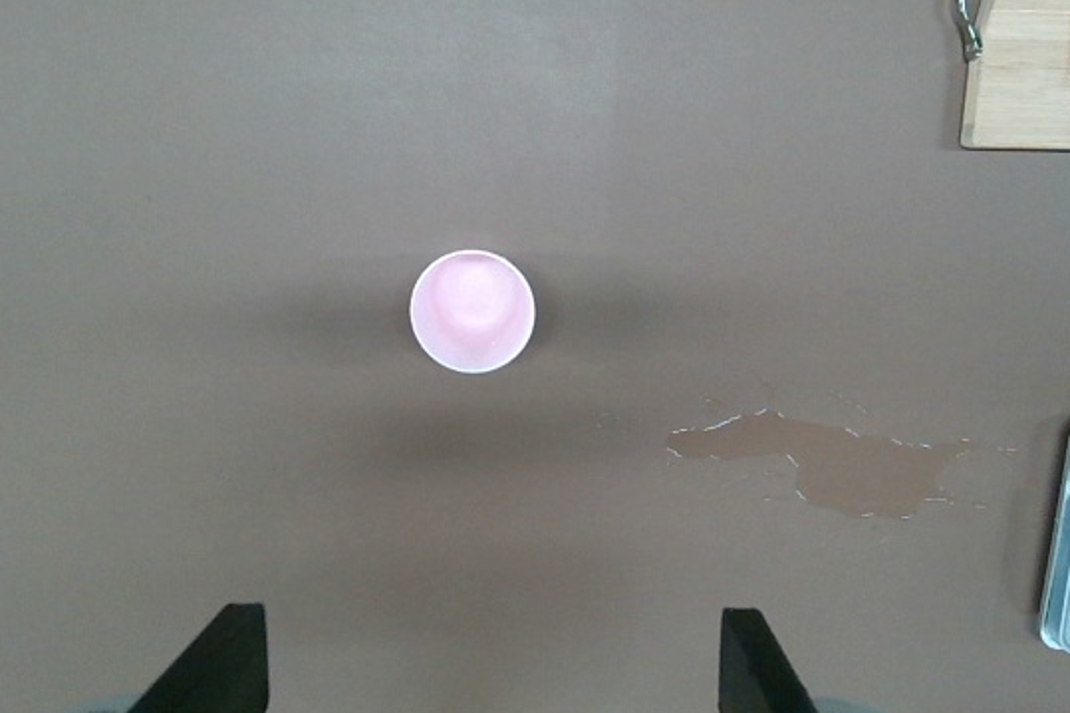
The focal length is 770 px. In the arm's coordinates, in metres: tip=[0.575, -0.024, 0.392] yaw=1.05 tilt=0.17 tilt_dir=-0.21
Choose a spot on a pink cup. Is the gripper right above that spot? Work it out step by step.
Pink cup: at (471, 310)
Where the gripper would land: (501, 284)
Gap right in the picture ≈ -0.022 m
Gap up in the picture ≈ -0.018 m
Picture right, in the arm's axes = (cos(yaw), sin(yaw)) = (cos(1.05), sin(1.05)) = (0.498, 0.867)
Picture up, in the arm's axes = (-sin(yaw), cos(yaw)) = (-0.867, 0.498)
Move = gap right × picture right + gap up × picture up = -0.022 × (0.498, 0.867) + (-0.018) × (-0.867, 0.498) = (0.005, -0.028) m
Goal = tip + move = (0.575, -0.024) + (0.005, -0.028) = (0.580, -0.052) m
Distance to move = √(0.005² + (-0.028)²) = 0.028 m
Lined up (within 0.02 m)? 0.028 ≥ 0.02, so no
